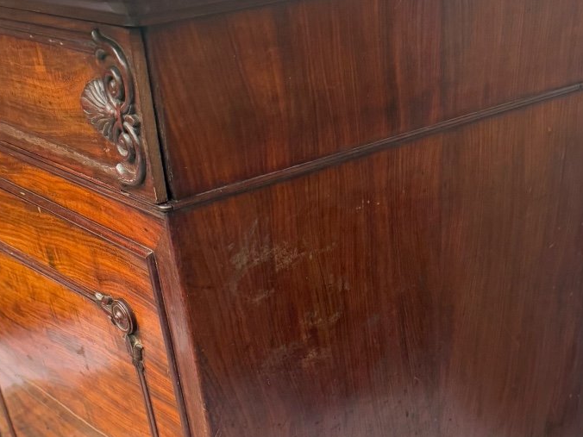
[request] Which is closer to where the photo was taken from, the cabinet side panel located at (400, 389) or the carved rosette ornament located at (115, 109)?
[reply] carved rosette ornament
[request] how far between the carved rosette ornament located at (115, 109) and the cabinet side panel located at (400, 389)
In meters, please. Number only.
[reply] 0.420
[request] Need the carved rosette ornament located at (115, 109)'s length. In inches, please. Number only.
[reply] 5.0
